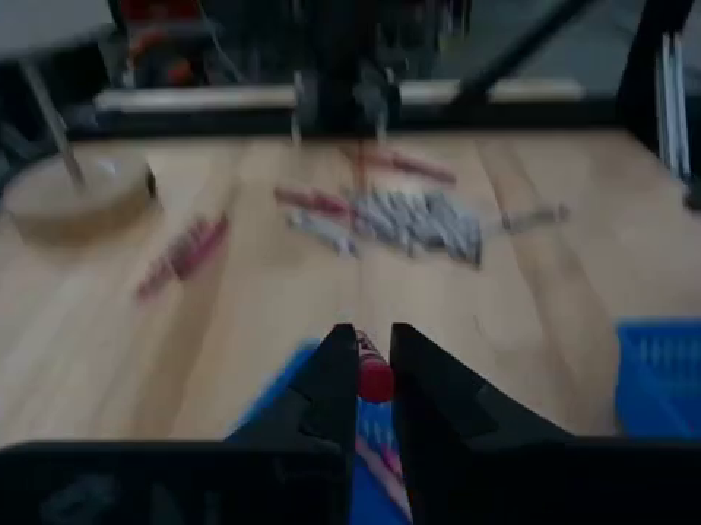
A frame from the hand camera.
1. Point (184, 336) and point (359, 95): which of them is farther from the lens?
point (359, 95)
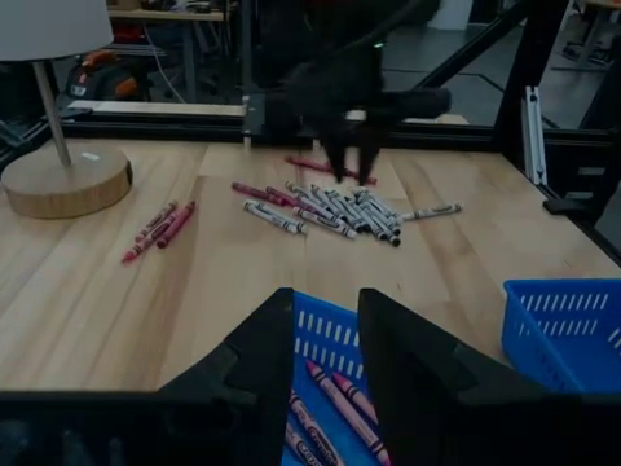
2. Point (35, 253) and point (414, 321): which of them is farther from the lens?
point (35, 253)
